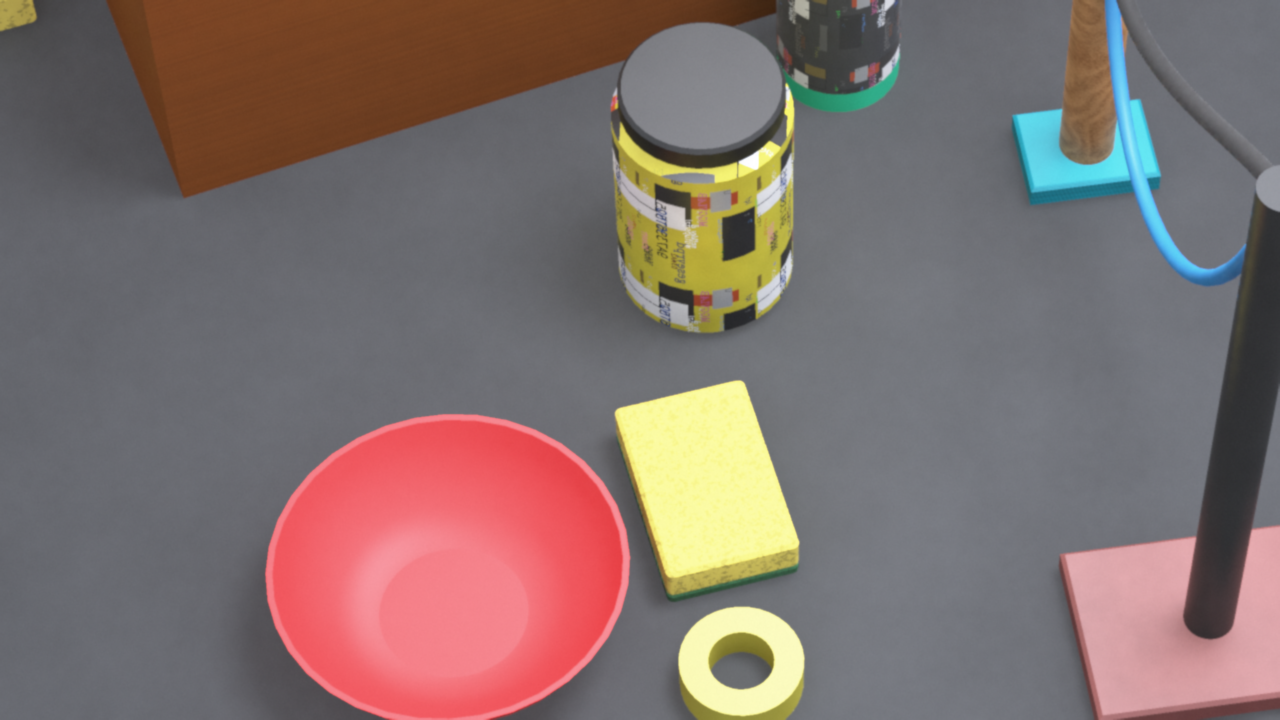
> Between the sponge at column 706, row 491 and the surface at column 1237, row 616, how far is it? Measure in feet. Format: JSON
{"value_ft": 0.9}
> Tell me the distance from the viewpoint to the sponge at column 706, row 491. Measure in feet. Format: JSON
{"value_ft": 6.2}
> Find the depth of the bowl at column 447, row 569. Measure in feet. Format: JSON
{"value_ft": 6.2}
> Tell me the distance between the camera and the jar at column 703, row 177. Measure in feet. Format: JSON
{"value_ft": 6.1}
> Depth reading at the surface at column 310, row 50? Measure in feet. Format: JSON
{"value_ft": 6.5}
